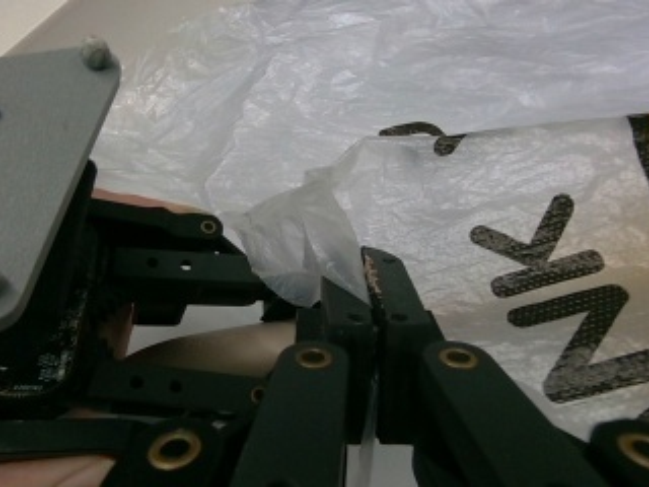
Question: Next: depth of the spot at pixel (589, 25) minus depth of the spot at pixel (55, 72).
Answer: 6.6 inches

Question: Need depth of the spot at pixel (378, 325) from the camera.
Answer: 4.1 inches

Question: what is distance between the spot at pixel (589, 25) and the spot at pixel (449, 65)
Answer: 2.9 inches

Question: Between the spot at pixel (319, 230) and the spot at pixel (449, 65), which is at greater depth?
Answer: the spot at pixel (449, 65)

